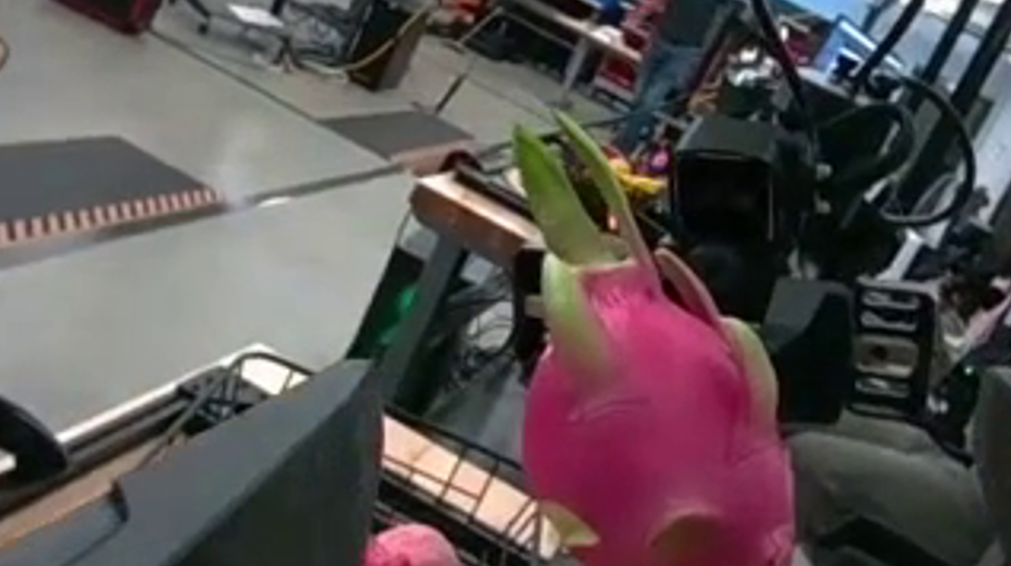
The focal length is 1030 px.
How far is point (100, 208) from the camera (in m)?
3.09
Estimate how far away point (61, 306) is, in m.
2.51
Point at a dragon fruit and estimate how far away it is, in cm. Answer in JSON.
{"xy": [650, 437], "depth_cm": 27.6}
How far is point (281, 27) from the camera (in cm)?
554.0
